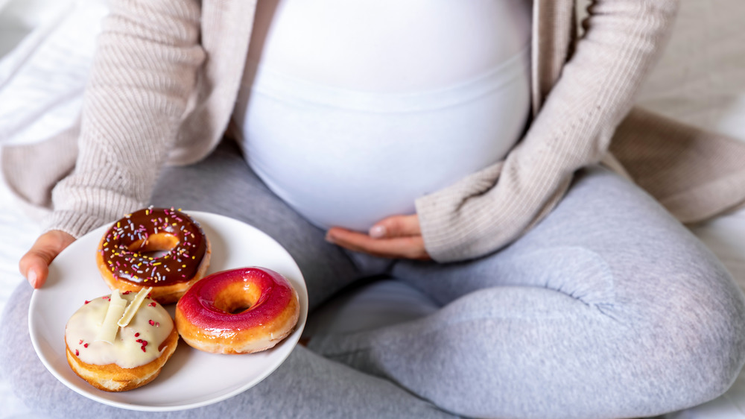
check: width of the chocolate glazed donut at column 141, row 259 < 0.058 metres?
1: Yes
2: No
2: No
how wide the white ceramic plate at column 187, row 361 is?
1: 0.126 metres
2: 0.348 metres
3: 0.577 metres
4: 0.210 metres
4: 0.210 metres
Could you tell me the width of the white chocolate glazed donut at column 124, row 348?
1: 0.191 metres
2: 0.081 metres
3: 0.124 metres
2: 0.081 metres
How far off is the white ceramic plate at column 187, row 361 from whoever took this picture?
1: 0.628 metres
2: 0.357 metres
1: 0.628 metres
